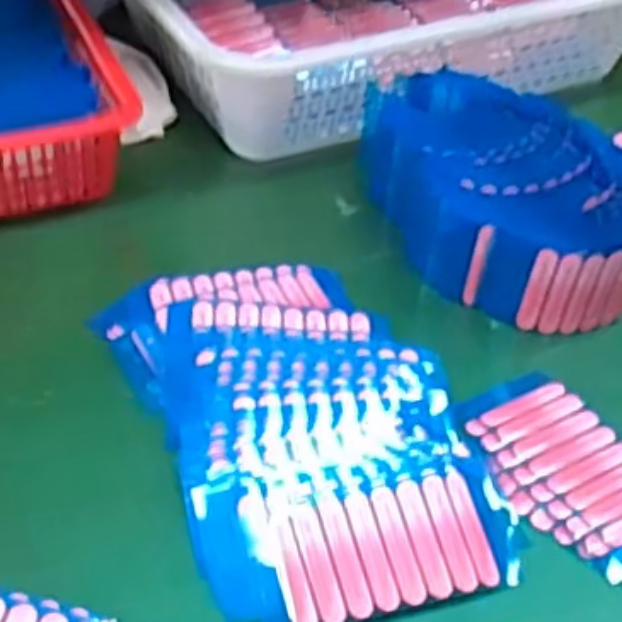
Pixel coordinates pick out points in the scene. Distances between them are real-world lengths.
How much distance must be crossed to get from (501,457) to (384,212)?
20.1cm

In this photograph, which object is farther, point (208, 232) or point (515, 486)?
point (208, 232)

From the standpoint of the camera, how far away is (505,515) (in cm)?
42.2

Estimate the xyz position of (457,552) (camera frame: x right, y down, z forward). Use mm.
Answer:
(62, 102, 393)

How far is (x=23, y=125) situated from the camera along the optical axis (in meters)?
0.554

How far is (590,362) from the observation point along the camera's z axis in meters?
0.514

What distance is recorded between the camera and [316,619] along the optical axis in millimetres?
370

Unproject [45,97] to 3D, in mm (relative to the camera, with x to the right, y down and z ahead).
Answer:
(-155, -122, 573)

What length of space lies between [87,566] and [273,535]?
3.18 inches

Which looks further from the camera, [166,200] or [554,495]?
[166,200]

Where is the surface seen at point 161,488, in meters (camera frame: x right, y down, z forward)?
(-0.067, 0.079, 0.415)

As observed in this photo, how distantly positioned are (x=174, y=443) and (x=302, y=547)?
0.085m

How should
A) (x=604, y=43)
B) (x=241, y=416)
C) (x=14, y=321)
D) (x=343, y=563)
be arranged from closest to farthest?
(x=343, y=563)
(x=241, y=416)
(x=14, y=321)
(x=604, y=43)

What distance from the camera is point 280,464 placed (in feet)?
1.353

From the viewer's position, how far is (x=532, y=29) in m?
0.721

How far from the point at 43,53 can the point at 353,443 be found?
335 millimetres

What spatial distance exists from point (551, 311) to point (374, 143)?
161 millimetres

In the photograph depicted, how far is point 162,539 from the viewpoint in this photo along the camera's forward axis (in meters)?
0.398

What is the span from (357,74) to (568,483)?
297 mm

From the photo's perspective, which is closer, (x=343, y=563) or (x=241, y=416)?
(x=343, y=563)

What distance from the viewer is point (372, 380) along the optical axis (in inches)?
18.19

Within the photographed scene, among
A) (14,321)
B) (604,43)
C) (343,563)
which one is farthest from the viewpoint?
(604,43)

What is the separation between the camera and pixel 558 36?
2.360ft
